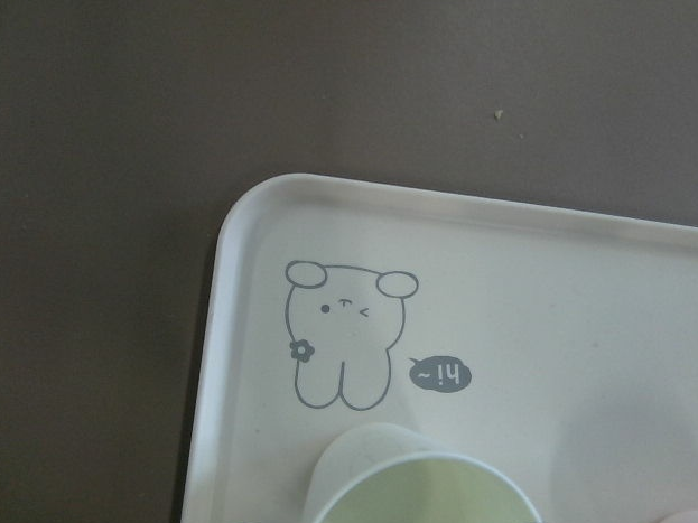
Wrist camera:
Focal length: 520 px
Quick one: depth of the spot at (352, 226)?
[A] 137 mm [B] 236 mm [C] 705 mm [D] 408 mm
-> [B] 236 mm
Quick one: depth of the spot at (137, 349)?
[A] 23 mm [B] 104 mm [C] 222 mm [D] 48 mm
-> [C] 222 mm
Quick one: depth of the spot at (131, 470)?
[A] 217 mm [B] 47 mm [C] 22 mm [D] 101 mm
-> [A] 217 mm
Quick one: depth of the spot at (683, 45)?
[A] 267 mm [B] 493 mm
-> [A] 267 mm
